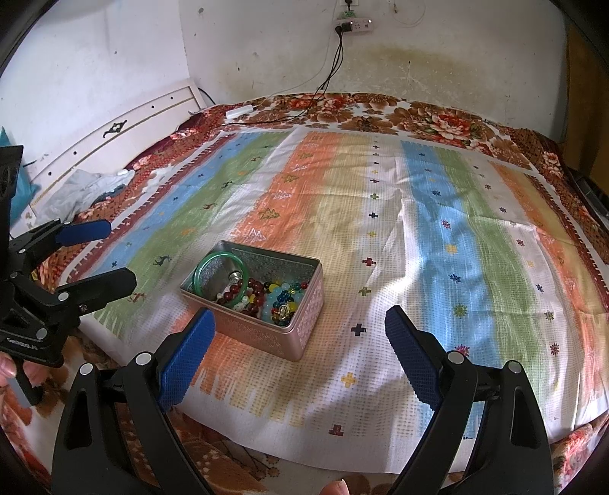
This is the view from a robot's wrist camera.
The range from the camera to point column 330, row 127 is 78cm.
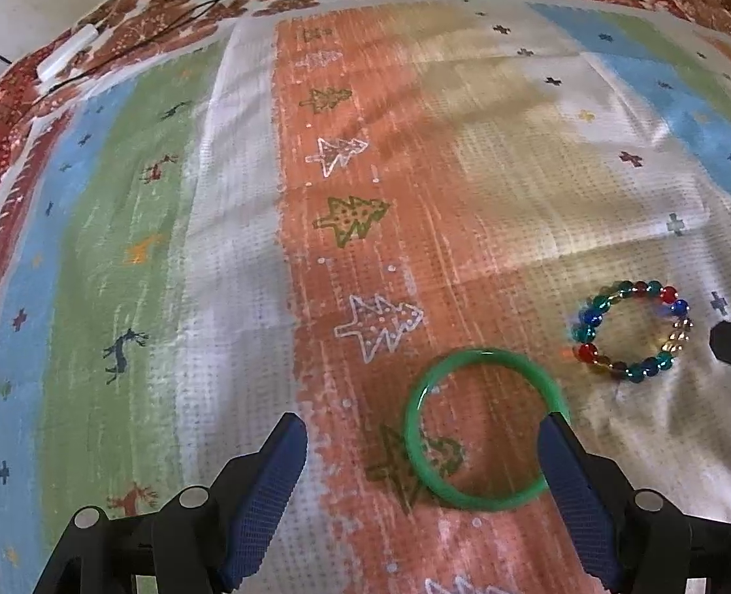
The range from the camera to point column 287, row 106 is 29cm.
